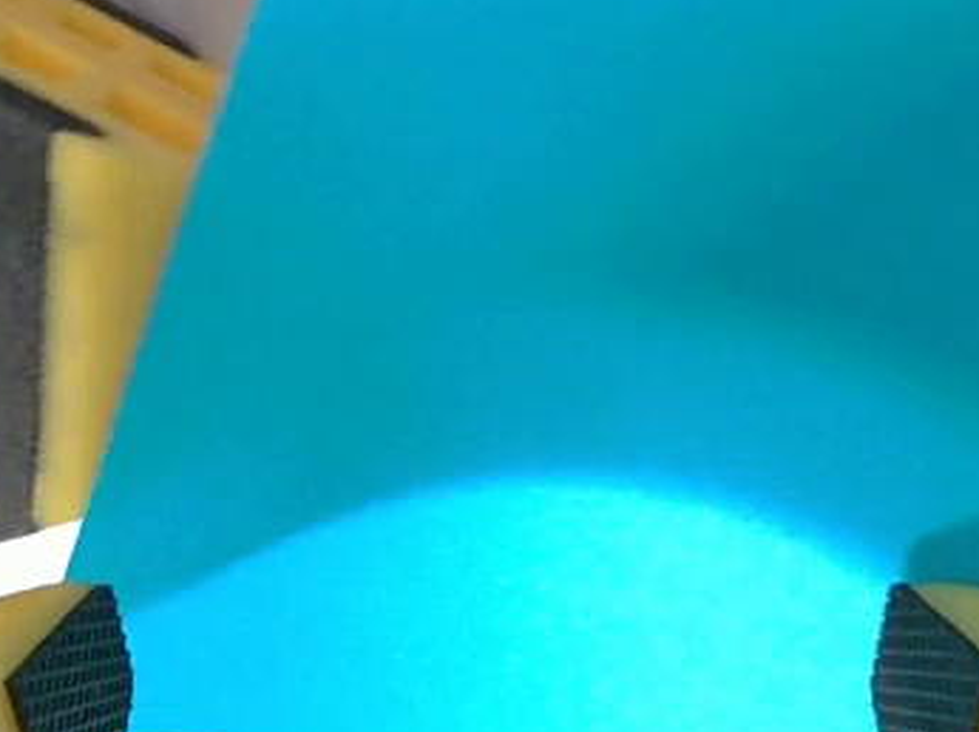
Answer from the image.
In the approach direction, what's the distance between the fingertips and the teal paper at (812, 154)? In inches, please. 0.5 in.
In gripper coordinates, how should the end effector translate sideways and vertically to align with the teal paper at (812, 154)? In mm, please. Right by 24 mm / up by 39 mm.
